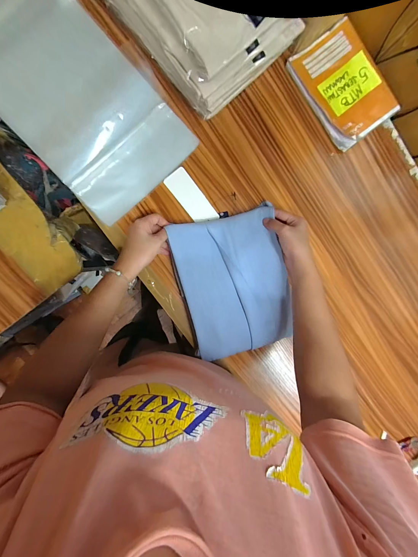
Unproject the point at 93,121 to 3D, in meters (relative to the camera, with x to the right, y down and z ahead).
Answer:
(-0.201, -0.272, 0.412)

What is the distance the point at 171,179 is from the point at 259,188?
0.174 metres

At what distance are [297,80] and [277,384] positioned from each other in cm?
60.9

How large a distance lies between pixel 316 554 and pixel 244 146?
1.755 feet

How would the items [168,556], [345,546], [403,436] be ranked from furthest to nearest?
[403,436], [345,546], [168,556]

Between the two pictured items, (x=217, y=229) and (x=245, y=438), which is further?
(x=217, y=229)

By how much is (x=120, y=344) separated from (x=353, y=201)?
59.3 cm

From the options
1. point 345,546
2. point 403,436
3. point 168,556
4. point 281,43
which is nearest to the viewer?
point 168,556

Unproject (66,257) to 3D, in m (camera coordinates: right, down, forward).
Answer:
(-0.259, -0.039, 0.431)

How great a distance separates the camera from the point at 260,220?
451 mm

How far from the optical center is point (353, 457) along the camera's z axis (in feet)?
0.805

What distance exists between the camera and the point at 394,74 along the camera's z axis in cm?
45.6

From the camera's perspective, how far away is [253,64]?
39.6cm

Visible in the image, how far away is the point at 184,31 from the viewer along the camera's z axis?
12.56 inches

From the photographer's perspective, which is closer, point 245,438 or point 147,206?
point 245,438

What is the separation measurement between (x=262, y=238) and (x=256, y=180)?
0.123m

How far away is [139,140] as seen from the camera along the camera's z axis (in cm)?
44.4

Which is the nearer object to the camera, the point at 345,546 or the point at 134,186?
the point at 345,546

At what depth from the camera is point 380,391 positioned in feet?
1.767

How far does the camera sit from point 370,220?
19.99 inches

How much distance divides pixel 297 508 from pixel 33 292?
488 mm

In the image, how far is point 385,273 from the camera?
52.3 cm

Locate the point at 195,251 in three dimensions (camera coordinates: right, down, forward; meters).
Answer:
(-0.025, -0.049, 0.431)
